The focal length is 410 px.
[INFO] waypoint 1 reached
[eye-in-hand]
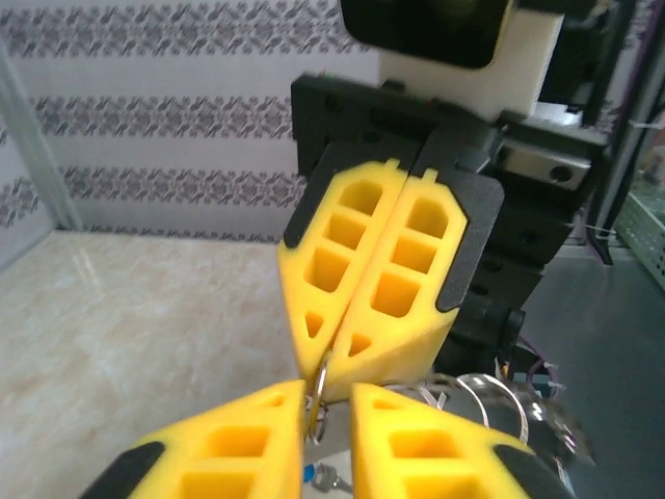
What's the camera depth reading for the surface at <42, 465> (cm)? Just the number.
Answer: 41.2
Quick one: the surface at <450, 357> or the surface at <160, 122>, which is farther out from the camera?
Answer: surface at <160, 122>
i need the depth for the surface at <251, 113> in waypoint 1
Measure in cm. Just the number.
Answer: 68.2
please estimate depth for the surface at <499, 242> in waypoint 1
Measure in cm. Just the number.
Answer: 14.5
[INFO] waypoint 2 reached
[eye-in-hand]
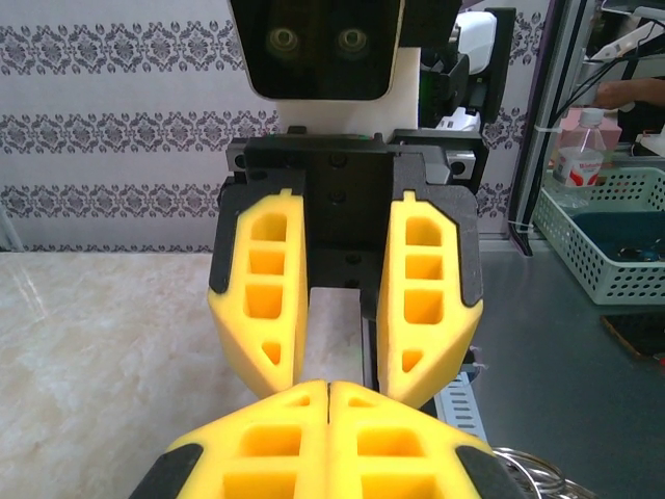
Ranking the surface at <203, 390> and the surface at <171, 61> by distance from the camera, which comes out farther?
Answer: surface at <171, 61>
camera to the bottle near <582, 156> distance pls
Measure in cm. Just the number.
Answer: 67.1
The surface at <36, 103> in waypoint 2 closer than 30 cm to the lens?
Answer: no
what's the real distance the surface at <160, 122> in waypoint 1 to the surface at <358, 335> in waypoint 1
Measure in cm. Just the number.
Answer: 72.9
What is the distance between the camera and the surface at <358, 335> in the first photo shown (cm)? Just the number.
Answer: 10.0
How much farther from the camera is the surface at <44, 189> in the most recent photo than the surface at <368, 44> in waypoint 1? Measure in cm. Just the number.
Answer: 67.2
